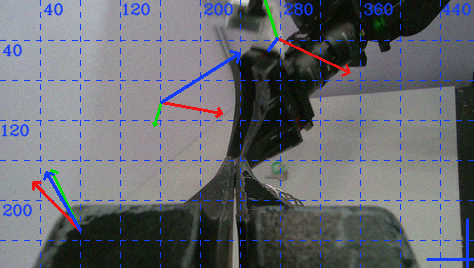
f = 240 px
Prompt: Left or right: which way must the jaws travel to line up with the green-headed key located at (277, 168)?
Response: right

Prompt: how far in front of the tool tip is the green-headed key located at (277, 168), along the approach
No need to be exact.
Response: 20 cm

